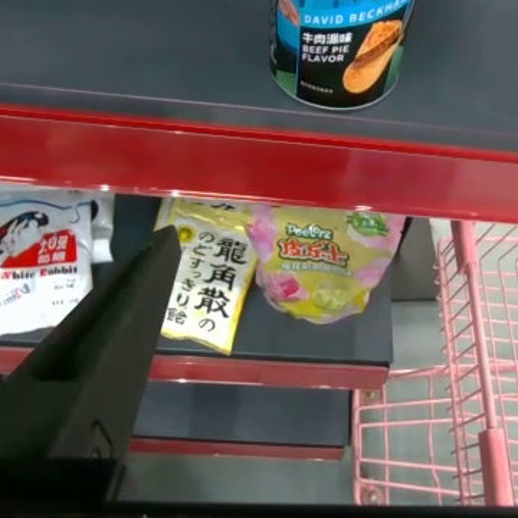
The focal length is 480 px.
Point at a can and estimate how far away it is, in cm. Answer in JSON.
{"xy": [334, 36], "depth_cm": 19.4}
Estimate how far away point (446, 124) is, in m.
0.229
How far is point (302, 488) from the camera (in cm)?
97.2
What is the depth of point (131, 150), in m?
0.229
